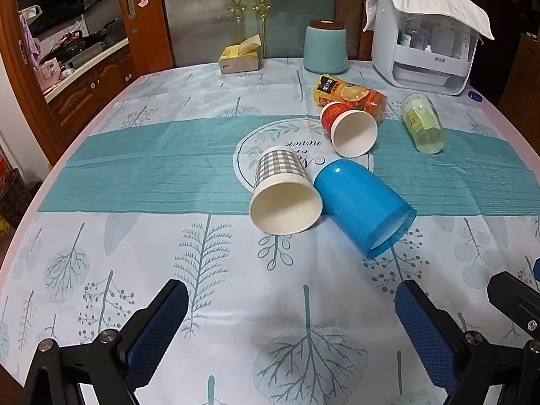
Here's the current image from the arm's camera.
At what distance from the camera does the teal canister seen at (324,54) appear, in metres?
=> Approx. 0.533 metres
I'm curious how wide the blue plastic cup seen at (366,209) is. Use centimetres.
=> Approx. 6.4 centimetres
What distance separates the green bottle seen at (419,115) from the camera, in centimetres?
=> Approx. 36.0 centimetres
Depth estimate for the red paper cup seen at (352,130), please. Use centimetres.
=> Approx. 34.1 centimetres
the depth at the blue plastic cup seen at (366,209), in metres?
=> Approx. 0.235 metres
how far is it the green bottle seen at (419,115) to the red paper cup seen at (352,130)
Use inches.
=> Approx. 5.2 inches
